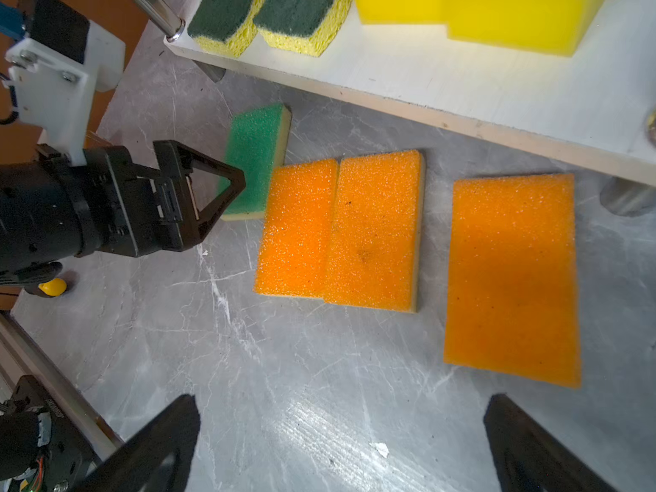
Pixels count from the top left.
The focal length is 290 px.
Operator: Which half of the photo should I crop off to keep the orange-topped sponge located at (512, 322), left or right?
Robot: left
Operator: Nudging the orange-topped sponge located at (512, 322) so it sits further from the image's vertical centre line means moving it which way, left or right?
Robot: right
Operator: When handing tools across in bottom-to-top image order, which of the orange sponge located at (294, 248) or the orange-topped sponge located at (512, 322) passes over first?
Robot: the orange-topped sponge
